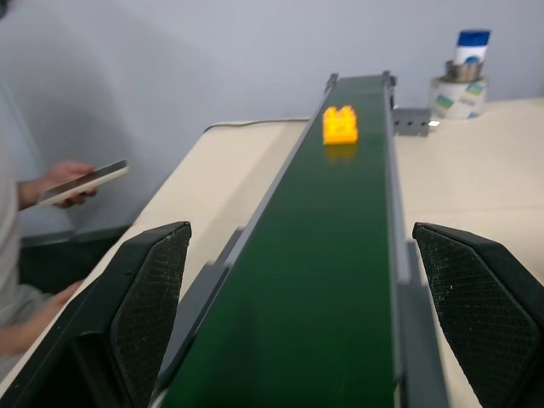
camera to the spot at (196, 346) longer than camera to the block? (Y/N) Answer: N.
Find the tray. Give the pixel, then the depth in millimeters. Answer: No tray visible.
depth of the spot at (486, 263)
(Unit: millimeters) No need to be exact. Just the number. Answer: 71
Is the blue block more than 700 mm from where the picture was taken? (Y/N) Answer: Not in view.
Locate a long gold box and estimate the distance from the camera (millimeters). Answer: Long gold box not found.
